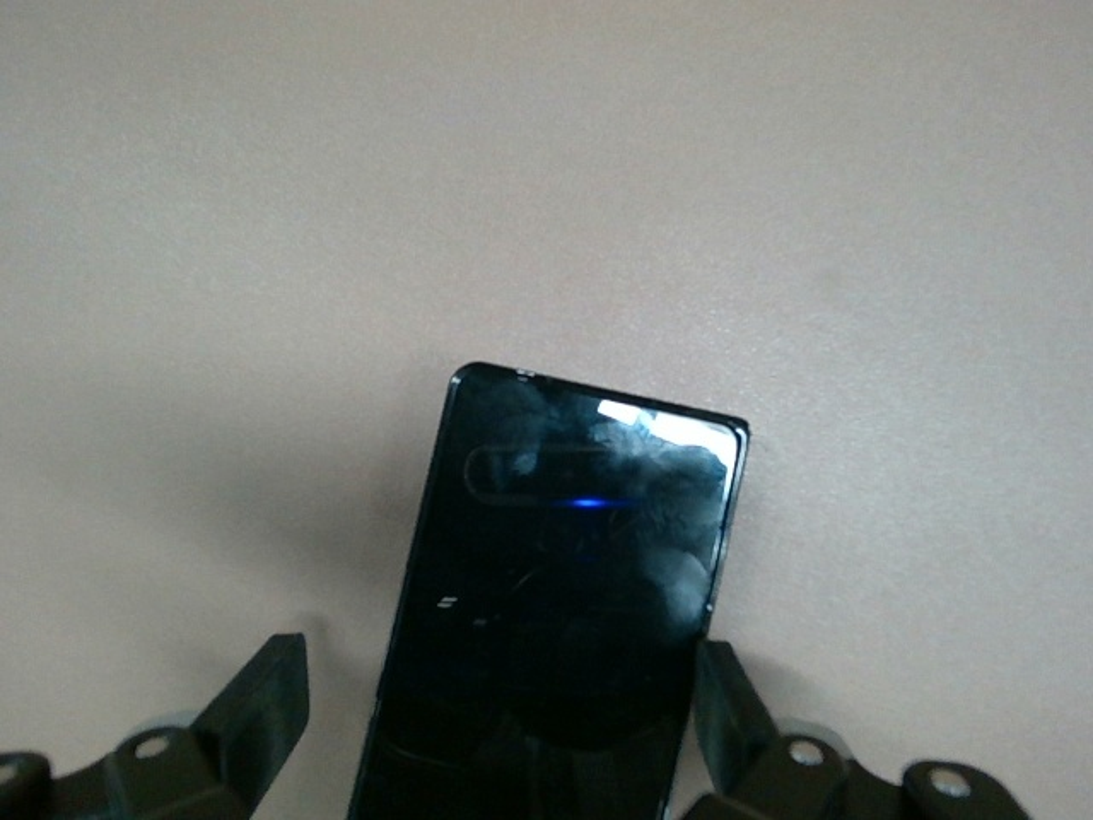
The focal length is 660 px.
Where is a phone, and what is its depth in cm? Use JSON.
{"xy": [555, 605], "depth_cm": 14.7}
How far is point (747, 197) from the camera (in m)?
0.164
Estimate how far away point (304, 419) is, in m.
0.169
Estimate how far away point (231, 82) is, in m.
0.176
